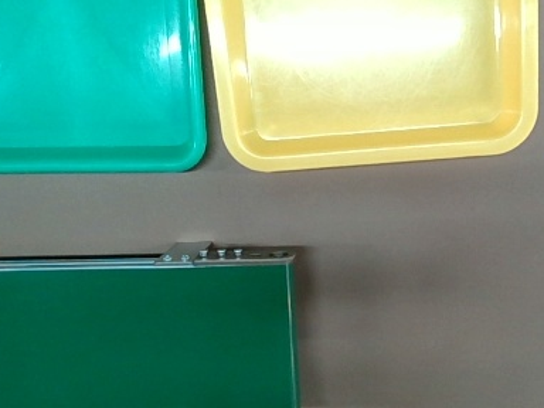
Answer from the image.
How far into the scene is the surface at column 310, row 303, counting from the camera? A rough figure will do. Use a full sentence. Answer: The range from the camera to the surface at column 310, row 303 is 21 inches.
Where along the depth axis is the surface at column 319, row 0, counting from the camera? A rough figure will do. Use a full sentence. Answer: Measured from the camera, the surface at column 319, row 0 is 18 inches away.
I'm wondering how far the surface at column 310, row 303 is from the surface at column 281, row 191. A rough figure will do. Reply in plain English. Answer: Straight-line distance, the surface at column 281, row 191 to the surface at column 310, row 303: 4 inches.
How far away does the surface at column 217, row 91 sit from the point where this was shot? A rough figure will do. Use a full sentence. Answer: In camera coordinates, the surface at column 217, row 91 has a depth of 18 inches.
